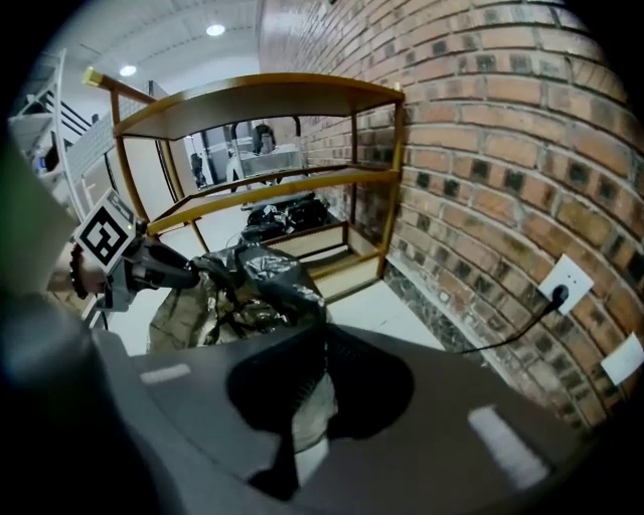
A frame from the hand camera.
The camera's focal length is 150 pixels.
Tell me how far into the scene the point at [328, 202] sits, measured from the camera. (Unit: millimetres) Digits only.
Answer:
1066
Give me the depth of the point at [182, 234]. (Unit: millimetres) Digits only.
Answer:
1317
Going by depth from the camera, is the point at [257, 234] the nearer one relative to the point at [390, 293]? Return a boolean.
Answer:
False
between the point at [353, 249] and the point at [377, 131] which is further from camera
Answer:
point at [353, 249]
Give the depth of the point at [335, 205] relative to the camera. (Unit: millimetres) Digits only.
Answer:
963
